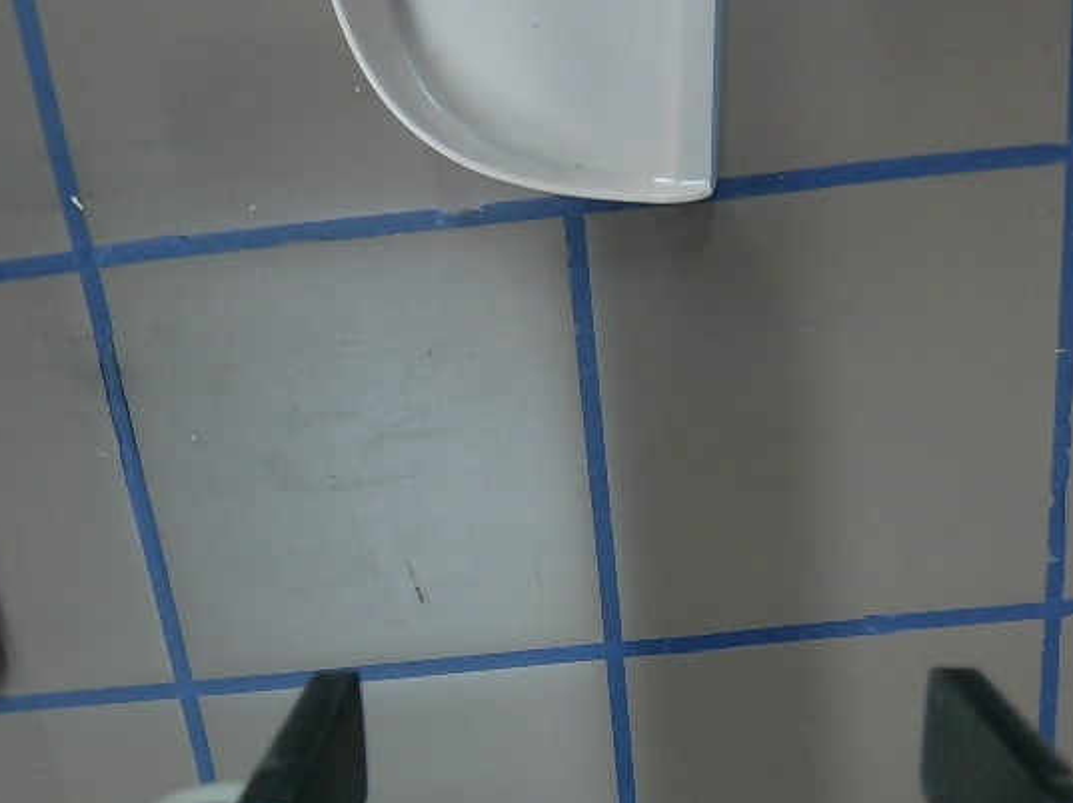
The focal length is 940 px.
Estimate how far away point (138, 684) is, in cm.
51.4
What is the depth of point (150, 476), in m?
0.481
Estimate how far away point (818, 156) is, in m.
0.437
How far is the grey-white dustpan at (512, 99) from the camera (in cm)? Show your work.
Real size ≈ 15.2 cm
Endpoints: (382, 99), (718, 99)
Apparent size = 718 − 382 = 336 px
Distance from the camera = focal length × real size ÷ apparent size = 940 × 15.2 ÷ 336 = 42.5 cm
